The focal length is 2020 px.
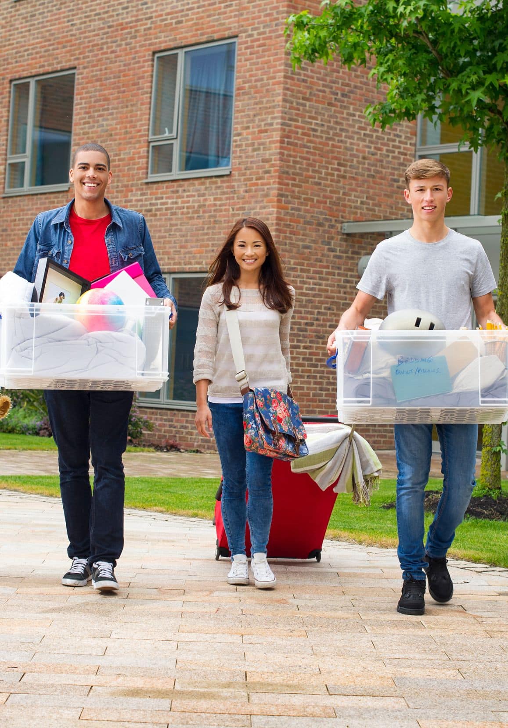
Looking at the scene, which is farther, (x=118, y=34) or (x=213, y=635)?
(x=118, y=34)

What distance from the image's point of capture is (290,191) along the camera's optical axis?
87.7 ft

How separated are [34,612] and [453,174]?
20.4 metres

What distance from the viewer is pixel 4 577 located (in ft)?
33.4

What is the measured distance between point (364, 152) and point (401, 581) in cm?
1807

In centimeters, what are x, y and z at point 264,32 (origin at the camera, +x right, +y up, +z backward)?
(14, 443, -2694)

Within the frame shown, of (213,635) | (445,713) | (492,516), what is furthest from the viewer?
(492,516)

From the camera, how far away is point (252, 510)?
10311 mm

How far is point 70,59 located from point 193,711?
26629 mm

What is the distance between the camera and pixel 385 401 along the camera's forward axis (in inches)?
332

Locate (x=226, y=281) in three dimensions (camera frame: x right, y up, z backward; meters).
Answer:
(-0.14, 0.42, -10.44)

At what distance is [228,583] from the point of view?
10.3 m

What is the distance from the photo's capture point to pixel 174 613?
888cm

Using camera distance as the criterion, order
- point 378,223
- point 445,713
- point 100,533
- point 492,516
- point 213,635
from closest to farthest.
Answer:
point 445,713 < point 213,635 < point 100,533 < point 492,516 < point 378,223

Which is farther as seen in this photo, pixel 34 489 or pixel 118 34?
pixel 118 34

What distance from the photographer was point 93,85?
103 feet

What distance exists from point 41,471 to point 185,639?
42.6 feet

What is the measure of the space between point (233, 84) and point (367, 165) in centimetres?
226

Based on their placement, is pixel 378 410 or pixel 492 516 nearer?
pixel 378 410

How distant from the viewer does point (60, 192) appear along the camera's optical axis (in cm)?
3229

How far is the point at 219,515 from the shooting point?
1150 cm

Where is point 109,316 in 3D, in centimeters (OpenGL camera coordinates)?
(-62, 20, -873)

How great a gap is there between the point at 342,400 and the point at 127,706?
2512mm
